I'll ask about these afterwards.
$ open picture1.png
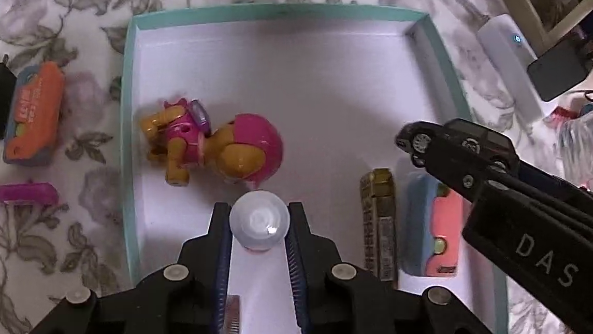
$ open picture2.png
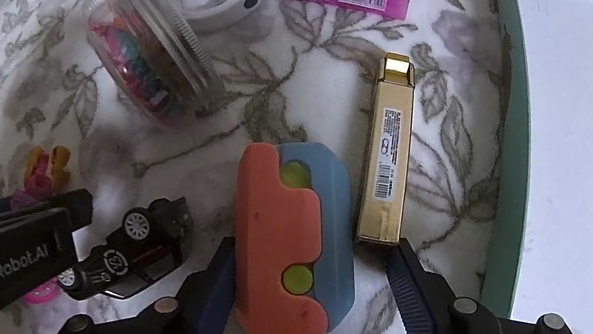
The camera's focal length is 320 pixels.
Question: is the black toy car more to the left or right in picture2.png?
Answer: Left

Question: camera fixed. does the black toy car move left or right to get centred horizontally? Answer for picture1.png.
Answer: Left

